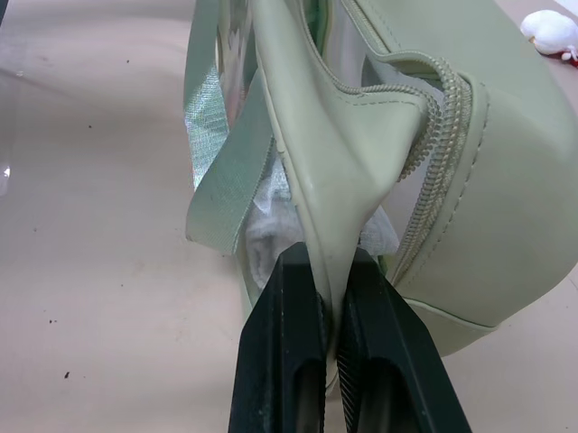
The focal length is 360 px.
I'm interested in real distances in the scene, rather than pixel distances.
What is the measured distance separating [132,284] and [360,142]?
0.532 feet

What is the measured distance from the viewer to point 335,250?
0.224 ft

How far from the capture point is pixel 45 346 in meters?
0.168

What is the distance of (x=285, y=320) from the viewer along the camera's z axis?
0.061 m

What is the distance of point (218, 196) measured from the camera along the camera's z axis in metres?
0.133

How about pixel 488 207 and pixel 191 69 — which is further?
pixel 191 69

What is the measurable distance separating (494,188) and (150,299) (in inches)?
6.71

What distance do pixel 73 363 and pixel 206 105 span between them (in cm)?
13.9

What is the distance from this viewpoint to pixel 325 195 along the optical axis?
0.069 m

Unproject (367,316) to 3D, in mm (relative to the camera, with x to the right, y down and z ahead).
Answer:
(15, 18, 63)

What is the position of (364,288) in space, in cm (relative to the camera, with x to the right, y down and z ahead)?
(1.5, 1.4, 6.9)

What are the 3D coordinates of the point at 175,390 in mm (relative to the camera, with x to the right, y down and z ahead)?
(-51, 82, 167)

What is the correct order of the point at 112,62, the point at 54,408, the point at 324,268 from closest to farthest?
the point at 324,268 → the point at 54,408 → the point at 112,62

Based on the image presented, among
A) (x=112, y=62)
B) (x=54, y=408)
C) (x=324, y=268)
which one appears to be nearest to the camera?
(x=324, y=268)

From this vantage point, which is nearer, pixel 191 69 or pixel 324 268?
pixel 324 268

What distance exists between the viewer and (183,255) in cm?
20.8

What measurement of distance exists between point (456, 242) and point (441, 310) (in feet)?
0.089

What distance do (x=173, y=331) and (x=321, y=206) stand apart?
144 millimetres

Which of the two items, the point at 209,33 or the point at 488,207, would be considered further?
the point at 209,33

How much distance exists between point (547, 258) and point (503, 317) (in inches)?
1.03

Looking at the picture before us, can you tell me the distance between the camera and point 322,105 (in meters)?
0.078

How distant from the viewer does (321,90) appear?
80mm

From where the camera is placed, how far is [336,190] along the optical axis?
0.070 metres
